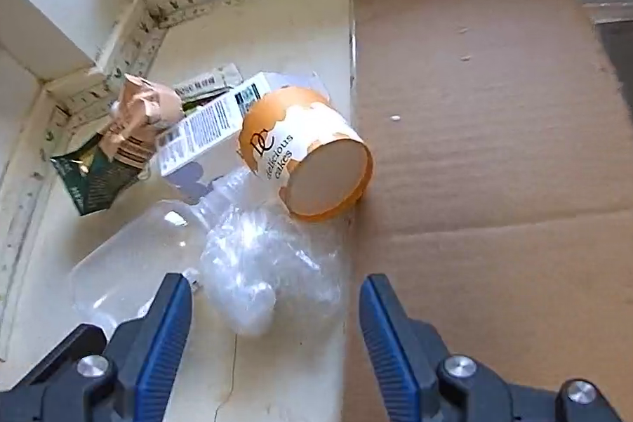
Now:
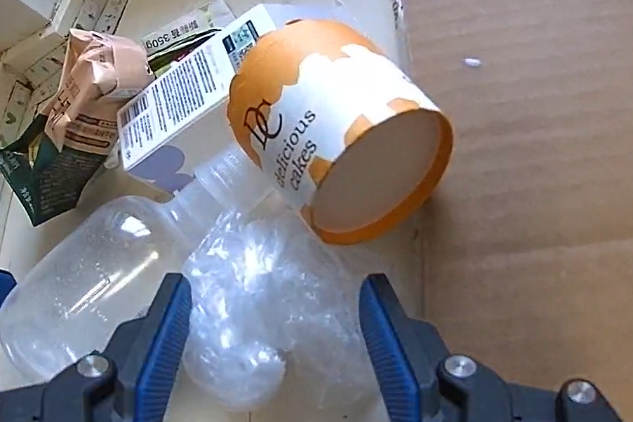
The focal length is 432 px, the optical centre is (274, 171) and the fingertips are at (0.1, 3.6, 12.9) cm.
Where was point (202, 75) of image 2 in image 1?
[220, 117]
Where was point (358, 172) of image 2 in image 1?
[315, 172]
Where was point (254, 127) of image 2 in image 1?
[256, 144]
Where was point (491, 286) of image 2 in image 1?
[394, 254]
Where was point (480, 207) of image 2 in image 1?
[389, 206]
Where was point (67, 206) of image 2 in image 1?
[106, 204]
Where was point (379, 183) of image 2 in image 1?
[326, 182]
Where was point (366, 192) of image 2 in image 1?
[318, 186]
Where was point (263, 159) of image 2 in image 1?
[259, 162]
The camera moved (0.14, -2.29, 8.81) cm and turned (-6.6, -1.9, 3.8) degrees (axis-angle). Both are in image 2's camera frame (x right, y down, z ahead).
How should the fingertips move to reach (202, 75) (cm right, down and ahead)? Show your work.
In image 1: (220, 117)
Lens distortion: small
Corrected for the turn = (220, 117) rotated by (6.6, 1.9, -3.8) degrees = (228, 69)
Shift in x = 228 − 202 = 26 px
Pixels from centre = 228 − 274 = -46 px
Depth = (focal length × move right − pixels from centre × move ahead) / shift = (432 × 0.14 − (-46) × 8.81) / 26 = (60.48 − (-405.26)) / 26 = 465.74 / 26 = 17.9 cm
Right of the camera ≈ -3.1 cm
Down from the camera ≈ -4.1 cm
From the fingertips = (right, down, depth) − fingertips = (-3.1, -4.1, 17.9) − (0.1, 3.6, 12.9) = (-3.2, -7.7, 5.0) cm
Between the fingers? no
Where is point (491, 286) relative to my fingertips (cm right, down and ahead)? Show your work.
In image 1: (394, 254)
Lens distortion: too large to triangulate
Depth by eye ≈ 11.8 cm
Right of the camera ≈ 6.7 cm
Down from the camera ≈ 3.5 cm
From the fingertips = (right, down, depth) − fingertips = (6.7, 3.5, 11.8) − (0.1, 3.6, 12.9) = (6.6, -0.1, -1.1) cm
Between the fingers? no
